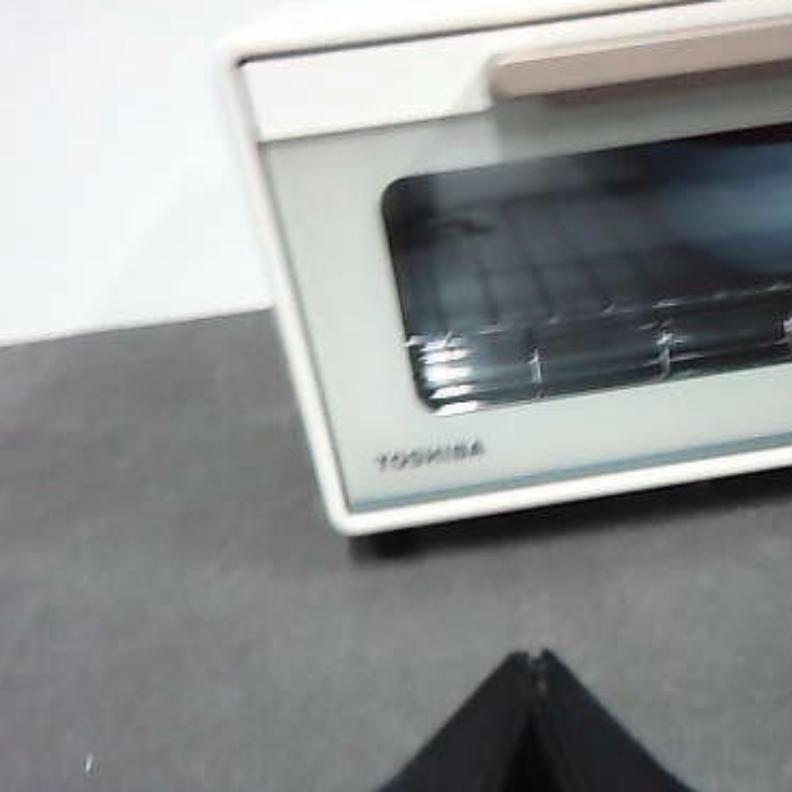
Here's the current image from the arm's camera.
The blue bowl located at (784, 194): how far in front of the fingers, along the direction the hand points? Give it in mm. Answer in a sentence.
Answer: To be level with the blue bowl located at (784, 194), the gripper must still advance 248 millimetres.
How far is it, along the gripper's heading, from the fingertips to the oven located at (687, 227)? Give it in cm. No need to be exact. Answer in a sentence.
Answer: The fingertips would draw level with the oven located at (687, 227) after a forward move of 25 centimetres.
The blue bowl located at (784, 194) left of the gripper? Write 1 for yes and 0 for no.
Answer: 0
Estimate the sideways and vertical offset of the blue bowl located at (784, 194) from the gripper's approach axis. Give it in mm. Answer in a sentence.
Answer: Aligning the claw with the blue bowl located at (784, 194) in the gripper frame takes 87 millimetres to the right and 47 millimetres up.
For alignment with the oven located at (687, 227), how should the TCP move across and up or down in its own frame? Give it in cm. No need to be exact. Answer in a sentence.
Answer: The sideways and vertical offset from the gripper's axis to the oven located at (687, 227) is 5 centimetres to the right and 4 centimetres up.
